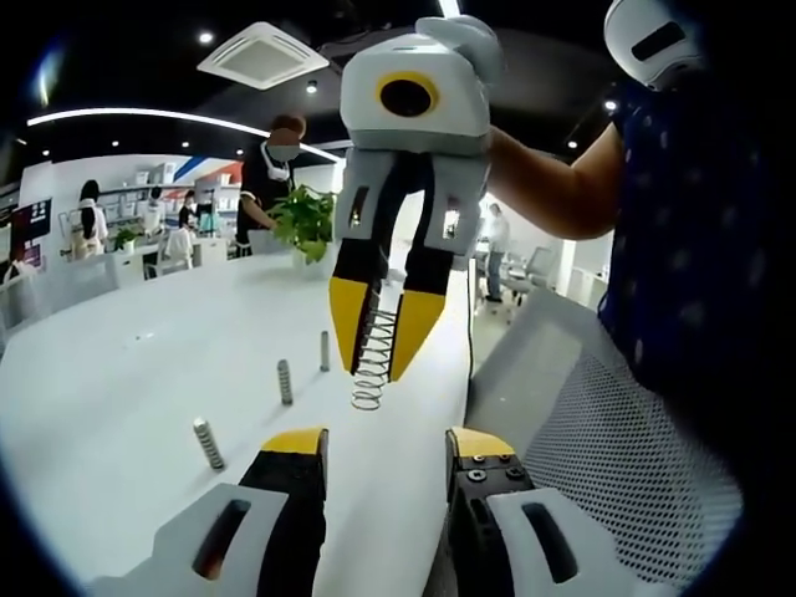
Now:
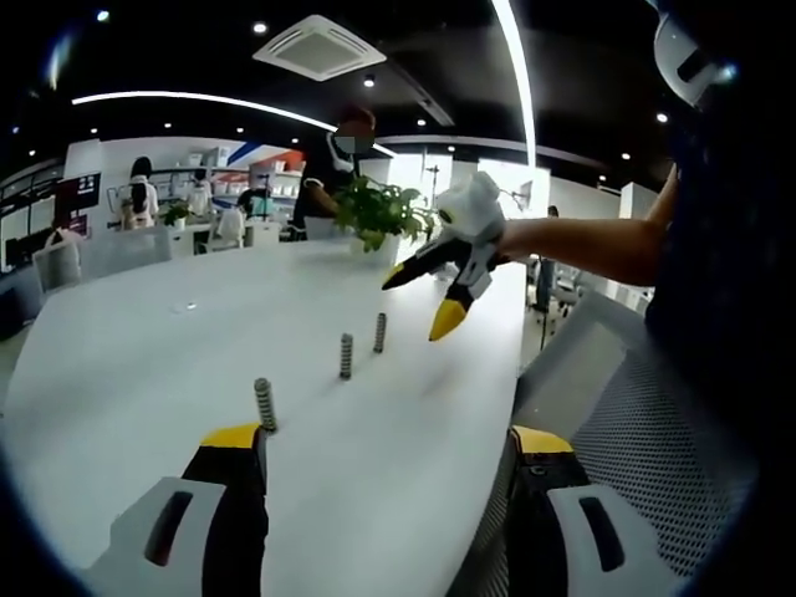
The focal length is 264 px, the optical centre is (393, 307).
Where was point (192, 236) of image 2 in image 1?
[141, 259]
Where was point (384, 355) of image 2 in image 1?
[331, 373]
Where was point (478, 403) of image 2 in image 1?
[427, 415]
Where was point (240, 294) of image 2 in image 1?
[185, 320]
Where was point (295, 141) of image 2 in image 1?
[240, 152]
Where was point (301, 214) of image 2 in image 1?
[244, 228]
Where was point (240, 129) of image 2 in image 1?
[185, 144]
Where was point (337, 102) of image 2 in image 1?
[277, 110]
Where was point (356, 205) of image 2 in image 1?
[295, 217]
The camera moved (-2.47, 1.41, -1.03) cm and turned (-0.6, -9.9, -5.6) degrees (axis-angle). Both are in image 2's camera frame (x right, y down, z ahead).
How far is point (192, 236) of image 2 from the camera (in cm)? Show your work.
Match in image 1: (141, 259)
Lens distortion: too large to triangulate
Estimated depth ≈ 212.8 cm
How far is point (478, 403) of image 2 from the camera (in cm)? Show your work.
Match in image 1: (427, 415)
Lens distortion: too large to triangulate
Estimated depth ≈ 29.0 cm
